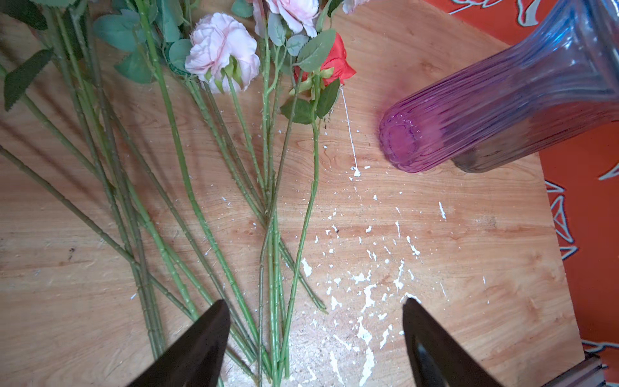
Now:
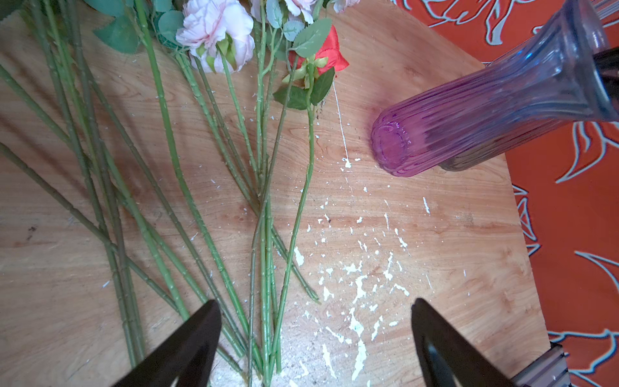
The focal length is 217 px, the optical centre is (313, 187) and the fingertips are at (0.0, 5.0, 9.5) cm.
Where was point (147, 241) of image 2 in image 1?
[164, 258]
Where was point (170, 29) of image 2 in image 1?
[180, 58]
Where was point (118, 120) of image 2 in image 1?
[137, 147]
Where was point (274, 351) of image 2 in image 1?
[282, 358]
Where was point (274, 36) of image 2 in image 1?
[278, 53]
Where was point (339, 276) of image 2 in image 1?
[347, 286]
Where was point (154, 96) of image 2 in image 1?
[167, 122]
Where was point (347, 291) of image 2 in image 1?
[355, 300]
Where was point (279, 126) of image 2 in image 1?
[285, 141]
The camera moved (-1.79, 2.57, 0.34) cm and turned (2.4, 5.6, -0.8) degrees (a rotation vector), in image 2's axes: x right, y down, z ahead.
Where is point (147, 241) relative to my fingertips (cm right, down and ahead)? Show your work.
Match in image 1: (164, 258)
Lens distortion: small
Corrected for the turn = (164, 258) rotated by (-2.4, -5.6, 0.8) degrees = (127, 272)
Disparity in y = 272 − 241 = 31 px
Pixels from centre = 272 − 187 = 85 px
Depth = (focal length × move down − pixels from centre × move ahead) ÷ disparity = (217 × 2.57 − 85 × 0.34) ÷ 31 = (557.69 − 28.9) ÷ 31 = 528.79 ÷ 31 = 17.1 cm
Right of the camera ≈ -13.1 cm
Down from the camera ≈ 4.0 cm
Offset = (right, down, depth) − fingertips = (-13.1, 4.0, 17.1) − (0.0, 5.0, 9.5) = (-13.1, -1.0, 7.6) cm
Between the fingers? no
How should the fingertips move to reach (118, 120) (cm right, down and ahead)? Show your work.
Match in image 1: (137, 147)
Lens distortion: small
Corrected for the turn = (137, 147) rotated by (-2.4, -5.6, 0.8) degrees = (101, 150)
Disparity in y = 150 − 120 = 30 px
Pixels from centre = 150 − 187 = -37 px
Depth = (focal length × move down − pixels from centre × move ahead) ÷ disparity = (217 × 2.57 − (-37) × 0.34) ÷ 30 = (557.69 − (-12.58)) ÷ 30 = 570.27 ÷ 30 = 19.0 cm
Right of the camera ≈ -17.1 cm
Down from the camera ≈ -5.5 cm
Offset = (right, down, depth) − fingertips = (-17.1, -5.5, 19.0) − (0.0, 5.0, 9.5) = (-17.1, -10.5, 9.5) cm
Between the fingers? no
